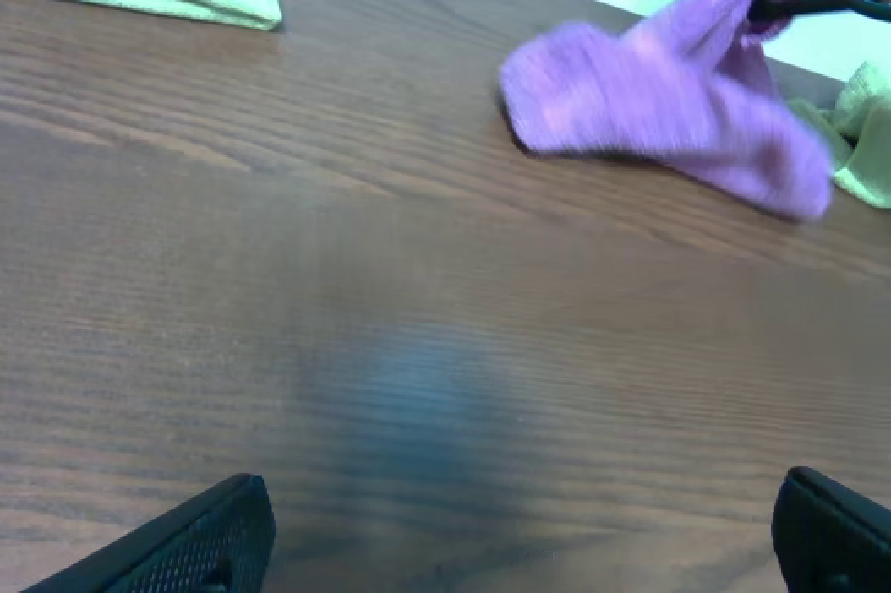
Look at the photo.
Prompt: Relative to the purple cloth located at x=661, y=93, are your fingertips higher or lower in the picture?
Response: Lower.

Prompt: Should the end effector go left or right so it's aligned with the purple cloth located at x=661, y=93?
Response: Right.

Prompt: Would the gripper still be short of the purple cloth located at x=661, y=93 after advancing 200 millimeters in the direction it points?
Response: Yes.

